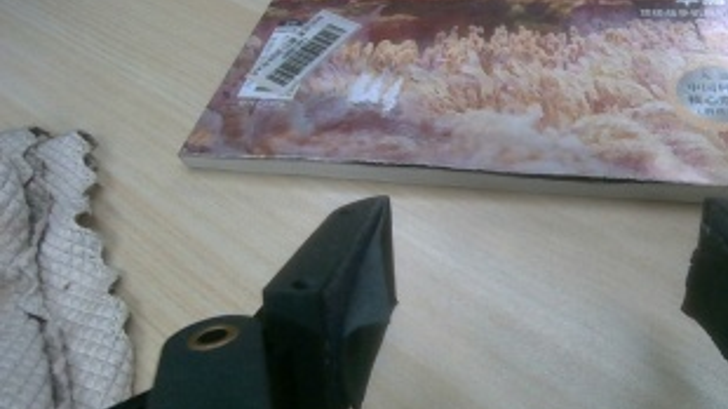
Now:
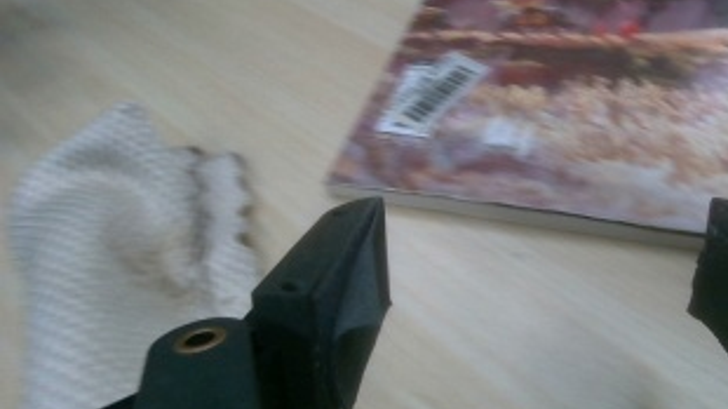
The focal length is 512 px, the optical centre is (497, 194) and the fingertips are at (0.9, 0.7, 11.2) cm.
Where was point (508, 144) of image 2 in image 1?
[373, 101]
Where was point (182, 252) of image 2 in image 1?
[11, 239]
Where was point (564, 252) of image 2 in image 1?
[429, 207]
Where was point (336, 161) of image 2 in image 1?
[193, 131]
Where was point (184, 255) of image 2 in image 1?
[14, 241]
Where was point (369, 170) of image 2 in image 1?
[227, 138]
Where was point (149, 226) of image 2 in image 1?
out of view
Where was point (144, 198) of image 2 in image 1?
out of view
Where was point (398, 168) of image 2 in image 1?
[257, 133]
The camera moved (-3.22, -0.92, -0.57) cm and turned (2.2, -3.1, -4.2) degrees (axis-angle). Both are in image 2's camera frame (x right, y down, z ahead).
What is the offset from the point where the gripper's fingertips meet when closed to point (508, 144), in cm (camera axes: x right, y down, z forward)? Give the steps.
In image 1: (373, 101)
Lens distortion: small
Without the rotation = (373, 101) rotated by (-2.2, 3.1, 4.2) degrees = (409, 114)
Parallax in x = 409 − 508 = -99 px
Pixels from centre = 409 − 497 = -88 px
Depth = (focal length × move right − pixels from centre × move ahead) ÷ parallax = (512 × (-3.22) − (-88) × (-0.57)) ÷ (-99) = (-1648.64 − 50.16) ÷ (-99) = -1698.8 ÷ (-99) = 17.2 cm
Right of the camera = (x − centre x) × depth ÷ focal length = (508 − 497) × 17.2 ÷ 512 = 0.4 cm
Down from the camera = (y − centre y) × depth ÷ focal length = (144 − 194) × 17.2 ÷ 512 = -1.7 cm
From the fingertips = (right, down, depth) − fingertips = (0.4, -1.7, 17.2) − (0.9, 0.7, 11.2) = (-0.5, -2.4, 6.0) cm
Is that point where the fingertips would close? no
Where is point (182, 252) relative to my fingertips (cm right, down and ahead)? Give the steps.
In image 1: (11, 239)
Lens distortion: small
Without the rotation = (11, 239) rotated by (-2.2, 3.1, 4.2) degrees = (57, 223)
Parallax in x = 57 − 182 = -125 px
Pixels from centre = 57 − 497 = -440 px
Depth = (focal length × move right − pixels from centre × move ahead) ÷ parallax = (512 × (-3.22) − (-440) × (-0.57)) ÷ (-125) = (-1648.64 − 250.8) ÷ (-125) = -1899.44 ÷ (-125) = 15.2 cm
Right of the camera = (x − centre x) × depth ÷ focal length = (182 − 497) × 15.2 ÷ 512 = -9.4 cm
Down from the camera = (y − centre y) × depth ÷ focal length = (252 − 194) × 15.2 ÷ 512 = 1.7 cm
From the fingertips = (right, down, depth) − fingertips = (-9.4, 1.7, 15.2) − (0.9, 0.7, 11.2) = (-10.3, 1.0, 4.0) cm
Is that point where the fingertips would close? no
